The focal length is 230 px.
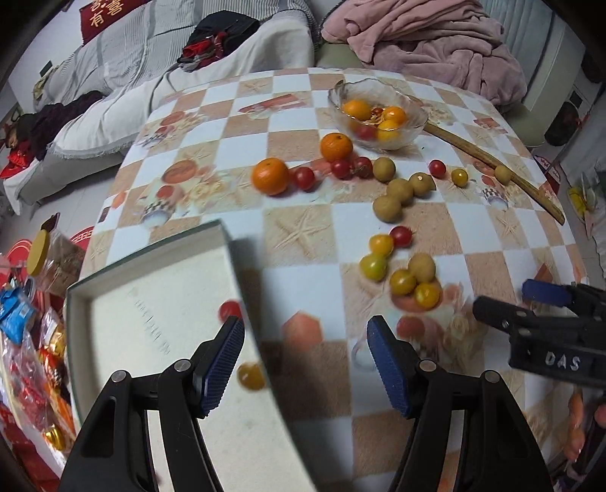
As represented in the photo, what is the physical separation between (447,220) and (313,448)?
24.9cm

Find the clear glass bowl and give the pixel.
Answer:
(412, 130)

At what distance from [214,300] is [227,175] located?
14.5cm

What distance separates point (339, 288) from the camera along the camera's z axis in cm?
18.9

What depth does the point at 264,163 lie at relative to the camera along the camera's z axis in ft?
0.684

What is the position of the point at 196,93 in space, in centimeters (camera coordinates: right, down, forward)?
(-21.5, -32.5, 33.9)

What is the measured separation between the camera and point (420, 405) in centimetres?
5.8

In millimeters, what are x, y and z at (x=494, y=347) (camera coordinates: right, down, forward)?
(183, 86, 157)

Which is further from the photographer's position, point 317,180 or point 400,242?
point 317,180

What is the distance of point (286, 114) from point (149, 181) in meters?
0.215

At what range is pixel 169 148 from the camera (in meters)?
0.278

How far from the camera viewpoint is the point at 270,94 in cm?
32.3

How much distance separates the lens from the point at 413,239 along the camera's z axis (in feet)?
0.676

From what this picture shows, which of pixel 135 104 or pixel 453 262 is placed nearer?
pixel 453 262

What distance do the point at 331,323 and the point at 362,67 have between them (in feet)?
2.421

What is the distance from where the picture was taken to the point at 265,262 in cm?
20.1

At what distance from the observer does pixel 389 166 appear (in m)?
0.217

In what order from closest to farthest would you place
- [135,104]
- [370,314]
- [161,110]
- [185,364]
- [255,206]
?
1. [185,364]
2. [370,314]
3. [255,206]
4. [161,110]
5. [135,104]
